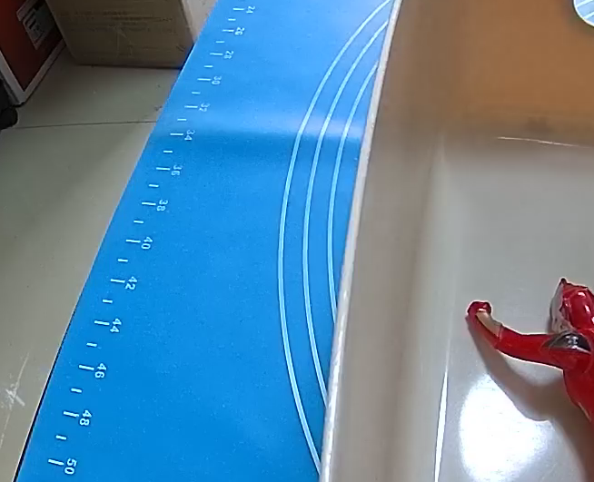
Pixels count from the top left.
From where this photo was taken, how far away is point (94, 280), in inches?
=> around 11.1 in
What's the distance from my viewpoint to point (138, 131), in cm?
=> around 98.1 cm
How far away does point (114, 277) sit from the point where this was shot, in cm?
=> around 28.0 cm
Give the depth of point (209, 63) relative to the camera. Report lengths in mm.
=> around 350 mm
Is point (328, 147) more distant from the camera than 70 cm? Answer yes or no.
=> no
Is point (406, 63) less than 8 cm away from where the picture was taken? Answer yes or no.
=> no
